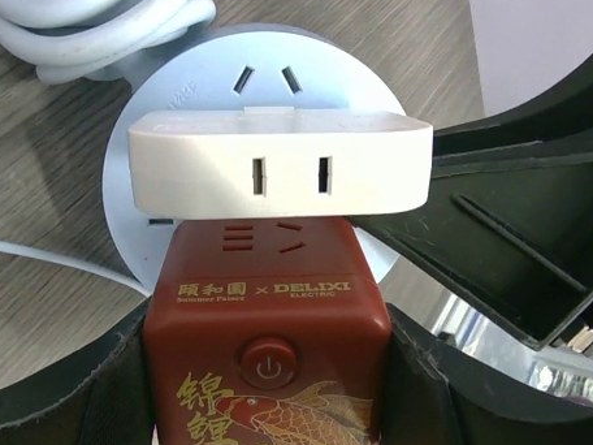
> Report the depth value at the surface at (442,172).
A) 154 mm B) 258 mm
A) 154 mm
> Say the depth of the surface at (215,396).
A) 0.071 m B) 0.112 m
B) 0.112 m
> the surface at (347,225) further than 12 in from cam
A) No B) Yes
A) No
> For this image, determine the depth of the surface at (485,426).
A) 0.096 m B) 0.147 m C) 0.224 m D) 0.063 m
D) 0.063 m
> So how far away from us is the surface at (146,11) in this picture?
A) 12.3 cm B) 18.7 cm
A) 12.3 cm
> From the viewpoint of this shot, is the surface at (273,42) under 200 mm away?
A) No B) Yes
B) Yes
